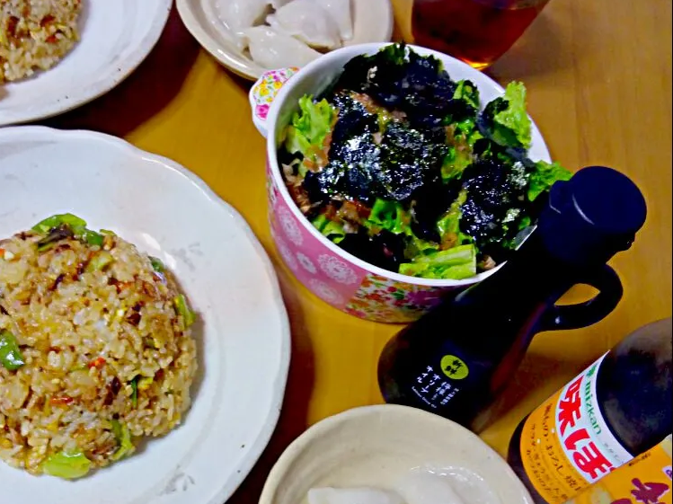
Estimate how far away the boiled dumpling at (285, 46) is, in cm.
51.3
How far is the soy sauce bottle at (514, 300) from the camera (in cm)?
38.6
